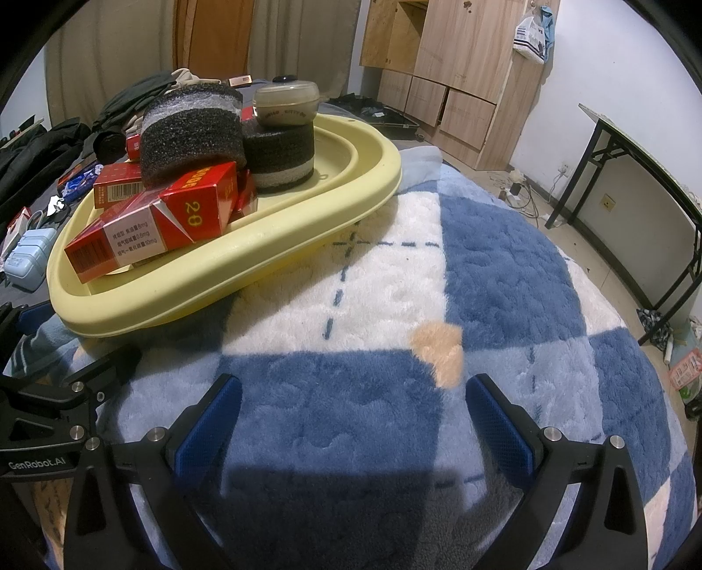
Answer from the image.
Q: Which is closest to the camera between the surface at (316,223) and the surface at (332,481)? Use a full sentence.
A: Comparing the surface at (316,223) with the surface at (332,481), the nearer to the camera is the surface at (332,481).
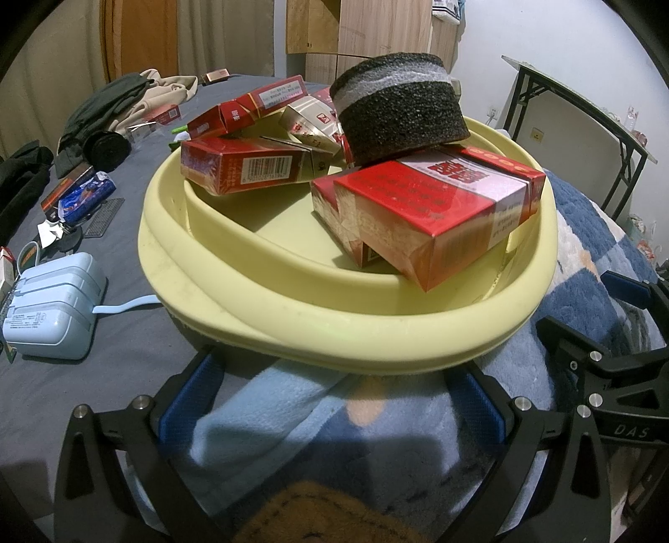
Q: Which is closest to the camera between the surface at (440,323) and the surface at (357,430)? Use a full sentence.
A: Comparing the surface at (440,323) with the surface at (357,430), the nearer to the camera is the surface at (440,323).
